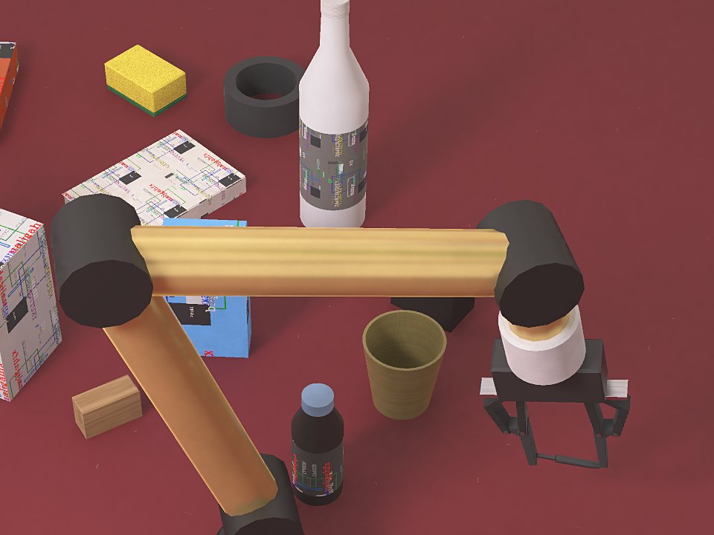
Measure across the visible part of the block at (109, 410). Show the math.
Actual size ≈ 4.6 cm
Edges: (99, 386), (116, 426)
Size in pixels = √((116 − 99)² + (426 − 386)²) = 43 px
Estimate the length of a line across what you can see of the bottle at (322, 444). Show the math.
Actual size ≈ 4.8 cm
Edges: (291, 444), (343, 444)
Size in pixels = 343 − 291 = 52 px
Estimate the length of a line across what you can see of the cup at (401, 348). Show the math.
Actual size ≈ 11.0 cm
Edges: (382, 413), (413, 310)
Size in pixels = √((413 − 382)² + (413 − 310)²) = 108 px
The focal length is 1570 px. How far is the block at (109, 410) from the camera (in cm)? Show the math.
Depth = focal length × actual size / size in pixels = 1570 × 4.6 / 43 = 168.0 cm
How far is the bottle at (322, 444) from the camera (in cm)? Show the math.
Depth = focal length × actual size / size in pixels = 1570 × 4.8 / 52 = 144.9 cm
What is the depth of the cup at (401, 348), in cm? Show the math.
Depth = focal length × actual size / size in pixels = 1570 × 11.0 / 108 = 159.9 cm
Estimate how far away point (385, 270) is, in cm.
117.1
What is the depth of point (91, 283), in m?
1.12
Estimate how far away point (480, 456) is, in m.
1.57
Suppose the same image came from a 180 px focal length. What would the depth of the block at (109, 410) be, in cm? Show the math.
Depth = focal length × actual size / size in pixels = 180 × 4.6 / 43 = 19.3 cm
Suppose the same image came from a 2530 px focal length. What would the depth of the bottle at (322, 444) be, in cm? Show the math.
Depth = focal length × actual size / size in pixels = 2530 × 4.8 / 52 = 233.5 cm
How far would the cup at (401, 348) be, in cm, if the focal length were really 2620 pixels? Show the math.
Depth = focal length × actual size / size in pixels = 2620 × 11.0 / 108 = 266.9 cm
